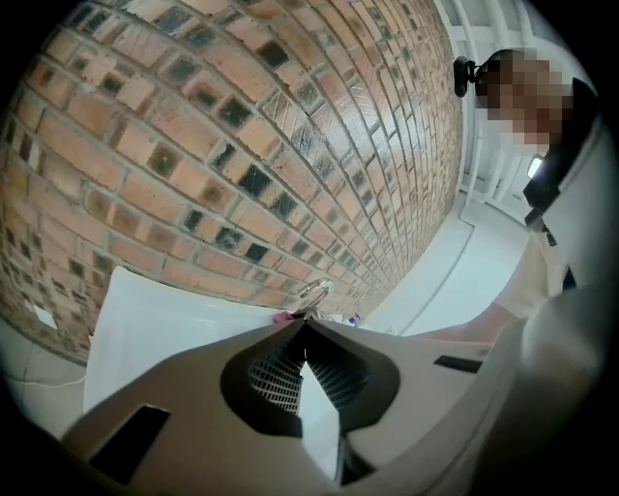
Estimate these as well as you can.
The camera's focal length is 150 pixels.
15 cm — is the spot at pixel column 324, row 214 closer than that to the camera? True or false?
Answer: false
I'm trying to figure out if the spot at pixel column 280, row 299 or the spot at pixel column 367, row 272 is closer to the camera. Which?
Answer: the spot at pixel column 280, row 299
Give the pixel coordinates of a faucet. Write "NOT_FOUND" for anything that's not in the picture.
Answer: column 323, row 284
